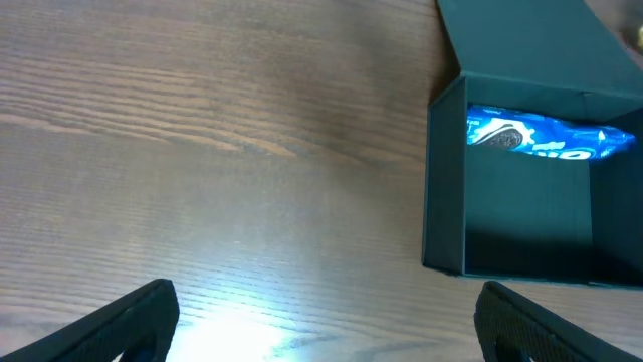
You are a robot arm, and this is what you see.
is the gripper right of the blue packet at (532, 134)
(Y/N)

N.

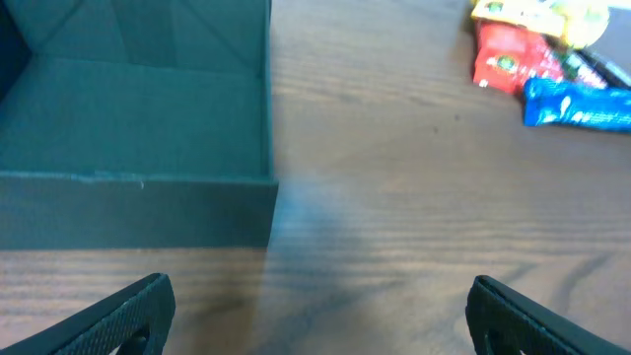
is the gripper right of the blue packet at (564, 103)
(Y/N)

N.

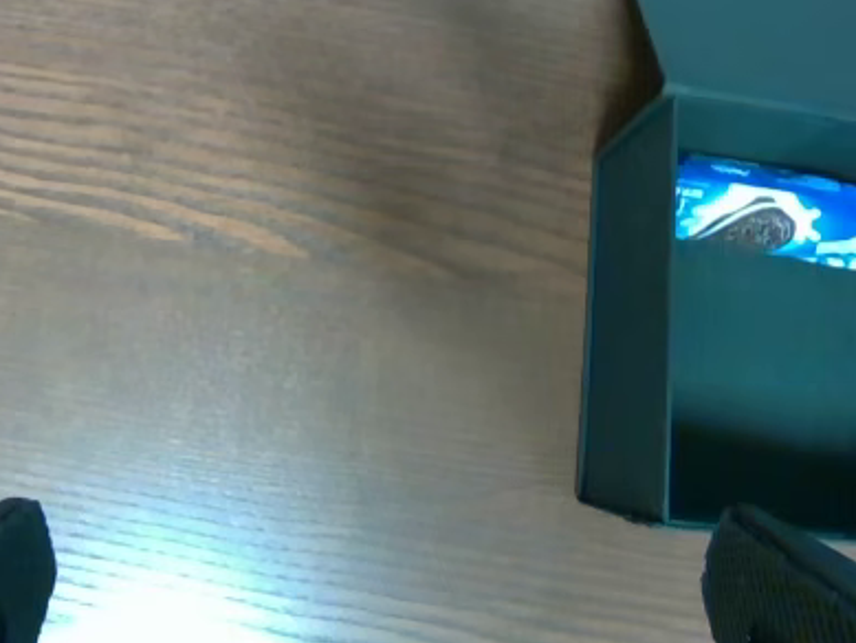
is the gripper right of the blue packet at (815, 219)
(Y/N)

N.

